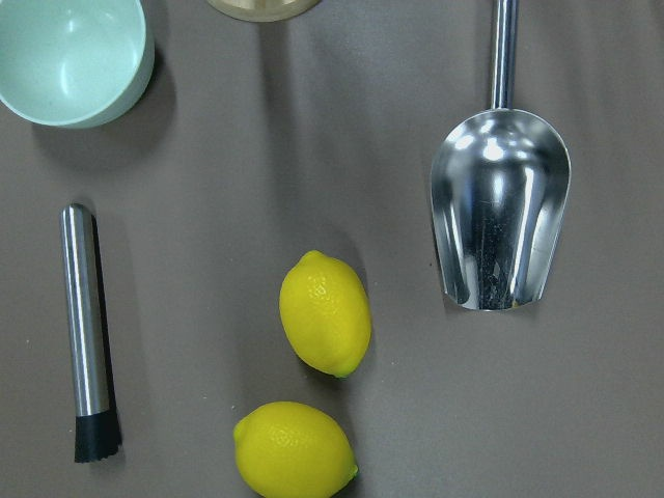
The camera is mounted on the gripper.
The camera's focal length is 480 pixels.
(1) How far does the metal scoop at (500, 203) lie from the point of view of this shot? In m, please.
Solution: 0.348 m.
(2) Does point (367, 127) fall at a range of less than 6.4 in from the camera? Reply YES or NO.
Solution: NO.
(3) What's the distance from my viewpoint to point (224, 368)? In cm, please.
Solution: 39.3 cm.
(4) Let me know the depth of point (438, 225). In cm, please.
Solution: 36.0 cm.
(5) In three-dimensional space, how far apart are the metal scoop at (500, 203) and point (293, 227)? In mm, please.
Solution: 162 mm.
